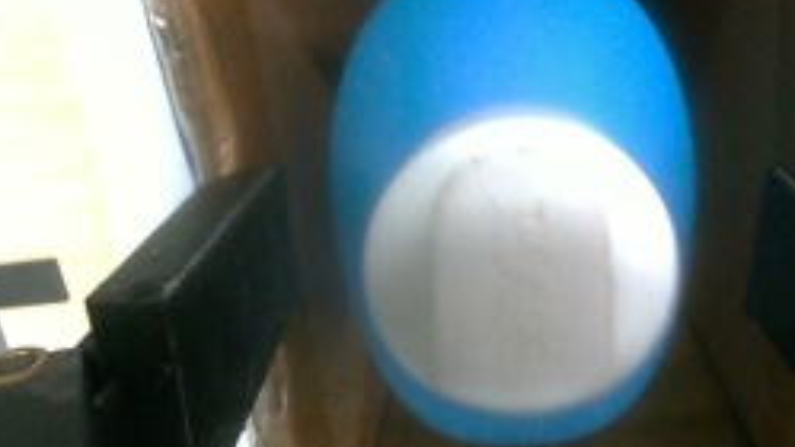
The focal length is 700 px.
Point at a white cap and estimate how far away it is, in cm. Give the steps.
Pixel: (522, 247)
Endpoints: (365, 265), (678, 265)
Size in pixels = 678 − 365 = 313 px
Real size ≈ 3.1 cm
Depth = focal length × real size / size in pixels = 700 × 3.1 / 313 = 6.9 cm
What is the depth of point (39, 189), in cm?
30.1
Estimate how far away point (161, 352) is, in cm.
6.5
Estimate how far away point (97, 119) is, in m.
0.280
